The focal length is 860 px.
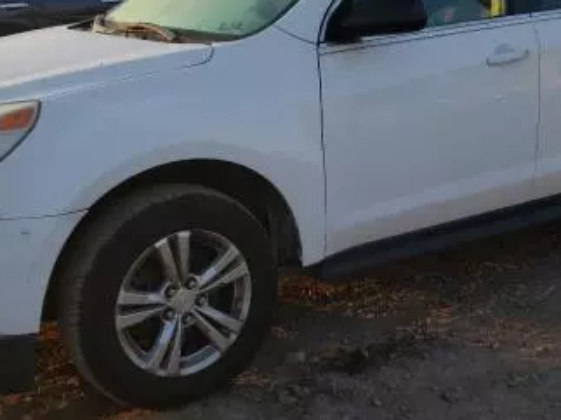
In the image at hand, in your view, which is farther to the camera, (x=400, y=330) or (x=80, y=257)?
(x=400, y=330)

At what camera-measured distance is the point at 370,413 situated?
3105 millimetres

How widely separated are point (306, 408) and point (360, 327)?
2.44 feet

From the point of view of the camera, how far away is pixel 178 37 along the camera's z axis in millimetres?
3388

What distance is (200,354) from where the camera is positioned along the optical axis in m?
3.16

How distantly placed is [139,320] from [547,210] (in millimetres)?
2033

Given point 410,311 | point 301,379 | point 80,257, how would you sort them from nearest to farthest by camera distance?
point 80,257
point 301,379
point 410,311

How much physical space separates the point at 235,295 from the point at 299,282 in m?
1.15

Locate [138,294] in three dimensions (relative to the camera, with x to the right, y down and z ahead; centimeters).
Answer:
(-49, 28, 297)

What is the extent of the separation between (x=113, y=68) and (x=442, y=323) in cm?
183

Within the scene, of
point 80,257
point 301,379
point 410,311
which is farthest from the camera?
point 410,311

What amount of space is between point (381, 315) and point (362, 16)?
4.65ft

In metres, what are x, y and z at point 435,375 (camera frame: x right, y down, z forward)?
(0.59, 0.63, 3.36)

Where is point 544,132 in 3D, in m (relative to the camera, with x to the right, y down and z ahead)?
(1.18, -0.35, 3.84)

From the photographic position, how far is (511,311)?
155 inches

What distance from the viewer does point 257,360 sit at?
11.5ft

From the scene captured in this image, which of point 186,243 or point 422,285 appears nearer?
point 186,243

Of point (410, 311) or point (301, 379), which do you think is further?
point (410, 311)

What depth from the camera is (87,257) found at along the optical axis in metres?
2.82

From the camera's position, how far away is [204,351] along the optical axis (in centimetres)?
317

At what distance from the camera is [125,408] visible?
3134 millimetres

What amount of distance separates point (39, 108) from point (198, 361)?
3.51 feet

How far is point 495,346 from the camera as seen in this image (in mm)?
3595
